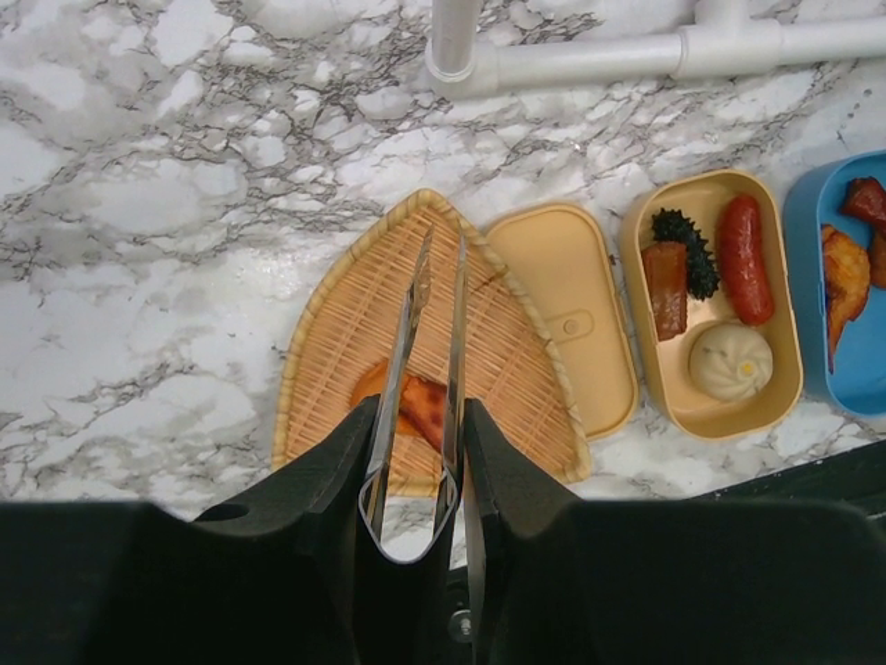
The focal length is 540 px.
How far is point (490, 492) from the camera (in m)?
0.082
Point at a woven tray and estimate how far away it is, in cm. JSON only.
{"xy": [346, 331], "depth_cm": 40.4}
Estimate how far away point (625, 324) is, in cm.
41.5
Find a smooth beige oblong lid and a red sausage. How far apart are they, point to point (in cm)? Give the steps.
Smooth beige oblong lid: at (551, 245), depth ≈ 40.4 cm
Red sausage: at (739, 234), depth ≈ 38.4 cm
Offset in the image plane ≈ 13.1 cm
Depth offset = 40.4 - 38.4 = 2.0 cm
Total distance = √(offset in the image plane² + depth offset²) = √(13.1² + 2.0²) = 13.3 cm
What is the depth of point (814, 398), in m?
0.422
